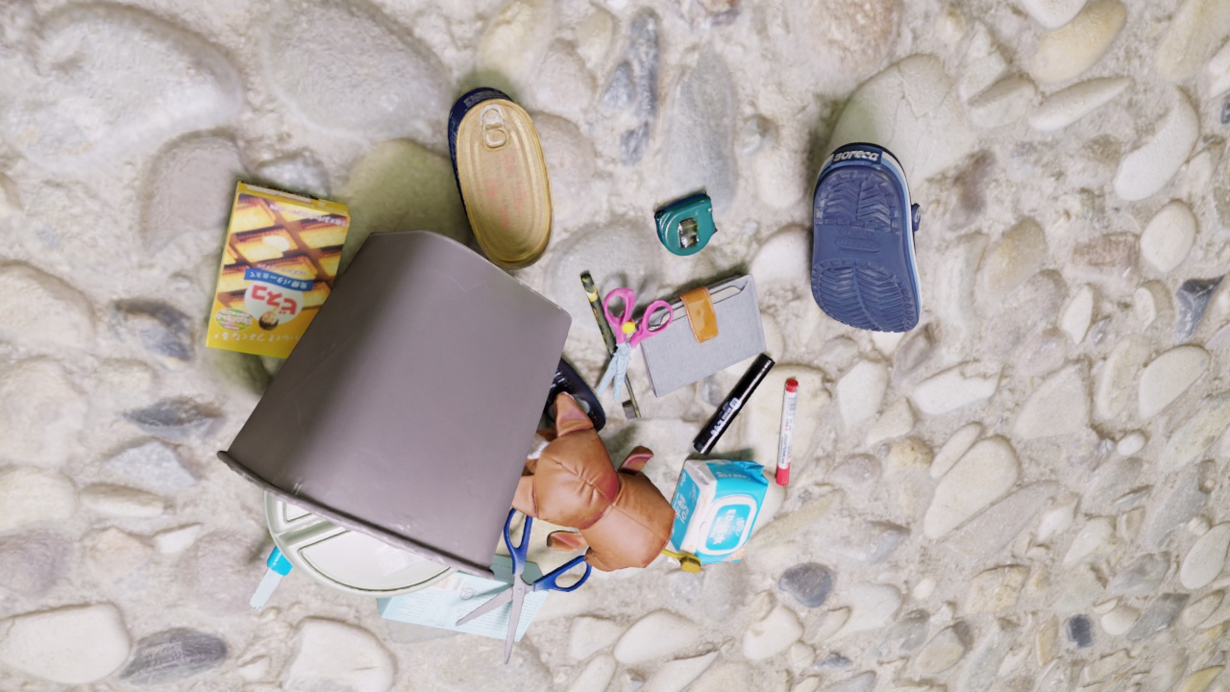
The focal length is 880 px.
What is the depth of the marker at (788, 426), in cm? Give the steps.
Opposite edges: (792, 377), (781, 486)
Physical size across the view ≈ 12.7 cm
Apparent size = sqrt((792 - 781)^2 + (486 - 377)^2) = 110 px
Distance = focal length * physical size / apparent size = 880 * 12.7 / 110 = 101.6 cm
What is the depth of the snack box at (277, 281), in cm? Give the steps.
Opposite edges: (295, 193), (259, 355)
Physical size across the view ≈ 13.7 cm
Apparent size = sqrt((295 - 259)^2 + (355 - 193)^2) = 166 px
Distance = focal length * physical size / apparent size = 880 * 13.7 / 166 = 72.6 cm
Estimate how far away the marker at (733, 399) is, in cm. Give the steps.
Opposite edges: (768, 355), (697, 452)
Physical size across the view ≈ 13.3 cm
Apparent size = sqrt((768 - 697)^2 + (452 - 355)^2) = 120 px
Distance = focal length * physical size / apparent size = 880 * 13.3 / 120 = 97.5 cm
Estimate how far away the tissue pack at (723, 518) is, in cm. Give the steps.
Opposite edges: (715, 459), (715, 564)
Physical size across the view ≈ 12.1 cm
Apparent size = 564 - 459 = 105 px
Distance = focal length * physical size / apparent size = 880 * 12.1 / 105 = 101.4 cm
